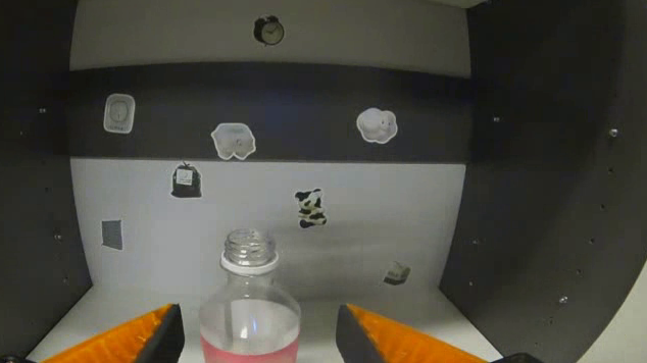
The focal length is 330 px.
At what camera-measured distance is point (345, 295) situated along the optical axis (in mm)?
399

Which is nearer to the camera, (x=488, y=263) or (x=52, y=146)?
(x=52, y=146)

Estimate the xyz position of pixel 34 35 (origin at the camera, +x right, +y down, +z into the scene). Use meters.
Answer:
(-0.267, -0.160, 0.187)

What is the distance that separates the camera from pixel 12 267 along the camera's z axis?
0.18m

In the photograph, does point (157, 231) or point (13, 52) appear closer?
point (13, 52)

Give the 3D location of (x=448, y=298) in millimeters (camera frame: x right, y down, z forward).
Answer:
(172, 174, 389)

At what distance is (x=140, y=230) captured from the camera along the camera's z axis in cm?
33.1

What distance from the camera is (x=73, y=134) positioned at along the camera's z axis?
28.4 cm

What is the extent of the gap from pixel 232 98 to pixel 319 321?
29.7 cm

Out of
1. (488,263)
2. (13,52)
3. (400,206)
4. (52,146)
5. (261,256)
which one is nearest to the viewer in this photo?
(261,256)

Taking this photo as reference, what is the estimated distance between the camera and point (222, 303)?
14.3 centimetres

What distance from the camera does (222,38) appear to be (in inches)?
11.46

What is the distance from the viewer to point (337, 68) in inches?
12.51

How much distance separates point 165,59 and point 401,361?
0.34 metres

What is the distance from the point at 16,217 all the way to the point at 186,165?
0.615 ft

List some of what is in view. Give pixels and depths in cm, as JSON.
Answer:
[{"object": "bottle", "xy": [248, 352], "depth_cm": 13.8}]

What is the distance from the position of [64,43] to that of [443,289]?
1.917 feet

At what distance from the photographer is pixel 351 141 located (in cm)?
34.1
